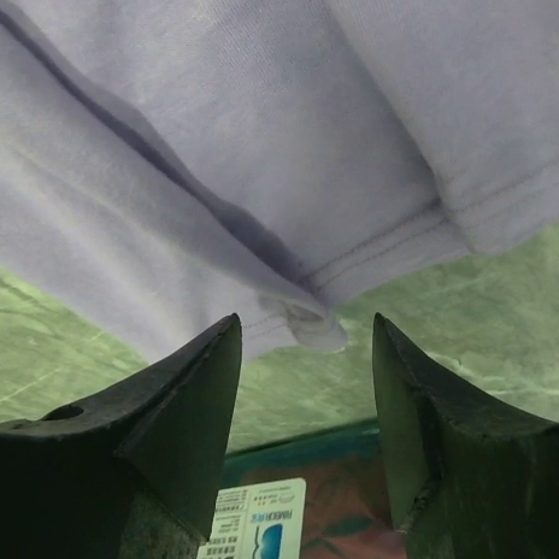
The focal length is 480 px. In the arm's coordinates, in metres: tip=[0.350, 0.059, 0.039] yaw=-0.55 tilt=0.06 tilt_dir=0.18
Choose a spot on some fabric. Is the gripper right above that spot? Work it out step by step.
Fabric: pixel (182, 154)
Where the gripper would land: (304, 293)
Offset right in the image ≈ -0.030 m
Offset up in the image ≈ 0.049 m
Image right, in the arm's axes = (cos(yaw), sin(yaw)) = (cos(-0.55), sin(-0.55)) = (0.853, -0.523)
Image up, in the arm's axes = (-sin(yaw), cos(yaw)) = (0.523, 0.853)
Move = offset right × image right + offset up × image up = -0.030 × (0.853, -0.523) + 0.049 × (0.523, 0.853) = (0.000, 0.057) m
New position = tip + move = (0.350, 0.059) + (0.000, 0.057) = (0.350, 0.116) m
Distance to move = √(0.000² + 0.057²) = 0.057 m
Lined up (within 0.02 m)? 0.057 ≥ 0.02, so no
